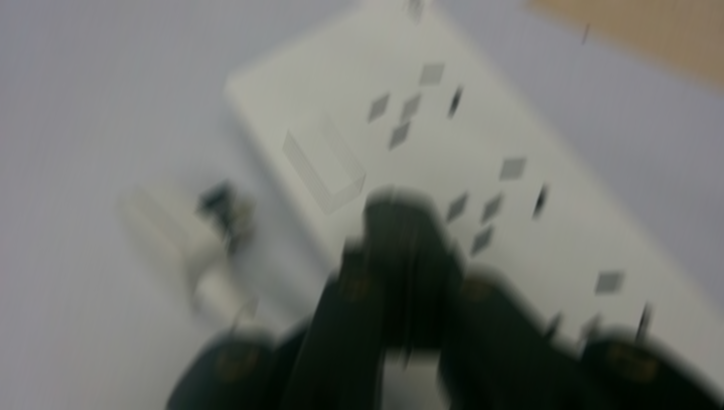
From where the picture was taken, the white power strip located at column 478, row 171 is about 12 cm away.
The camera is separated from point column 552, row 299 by 11 cm.
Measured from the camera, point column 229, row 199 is 14 cm away.
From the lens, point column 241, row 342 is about 6 cm away.
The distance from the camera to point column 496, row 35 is 17 cm.
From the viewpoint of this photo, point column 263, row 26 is 18 cm away.
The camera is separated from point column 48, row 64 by 18 cm.
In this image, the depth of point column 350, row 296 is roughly 7 cm.
